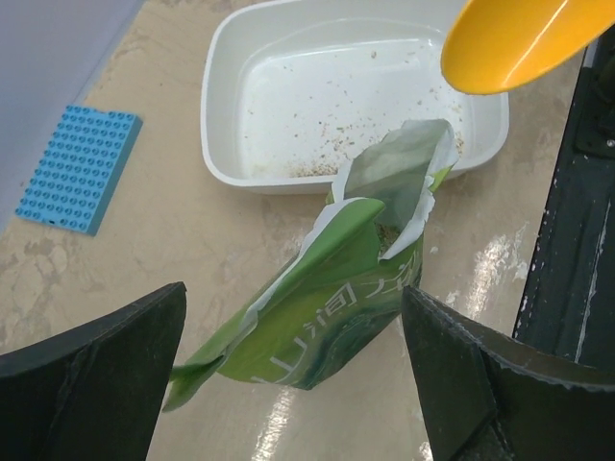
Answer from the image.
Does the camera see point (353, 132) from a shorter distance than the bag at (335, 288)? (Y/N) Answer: N
